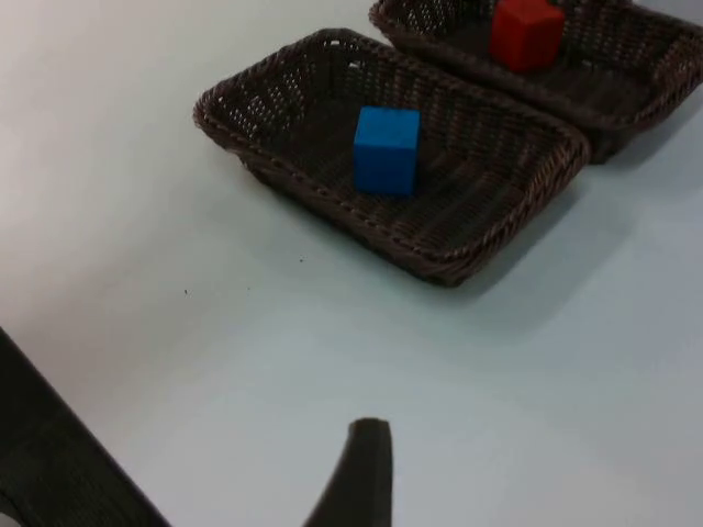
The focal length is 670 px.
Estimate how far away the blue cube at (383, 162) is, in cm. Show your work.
Physical size: about 7.0 cm
Opposite edges: (381, 194), (389, 107)
Size in pixels = sqrt((389 - 381)^2 + (194 - 107)^2) = 87 px
Distance = focal length * physical size / size in pixels = 670 * 7.0 / 87 = 53.9 cm
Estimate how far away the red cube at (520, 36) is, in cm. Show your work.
Physical size: about 6.6 cm
Opposite edges: (491, 36), (561, 36)
Size in pixels = 561 - 491 = 70 px
Distance = focal length * physical size / size in pixels = 670 * 6.6 / 70 = 63.2 cm
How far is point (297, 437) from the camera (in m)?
0.427
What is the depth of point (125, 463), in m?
0.418
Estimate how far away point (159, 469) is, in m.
0.415
